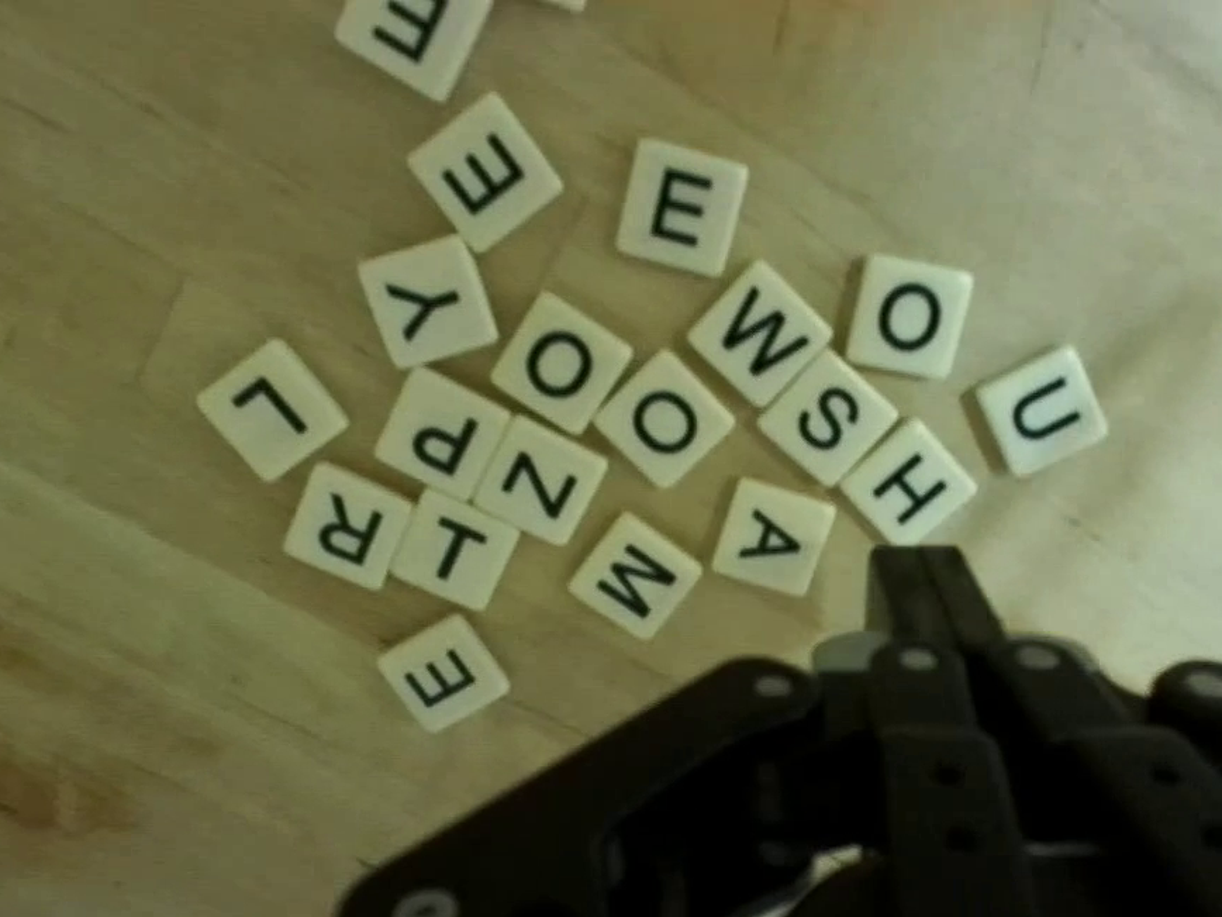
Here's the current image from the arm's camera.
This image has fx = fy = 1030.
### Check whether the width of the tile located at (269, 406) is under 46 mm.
yep

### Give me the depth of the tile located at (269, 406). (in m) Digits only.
0.179

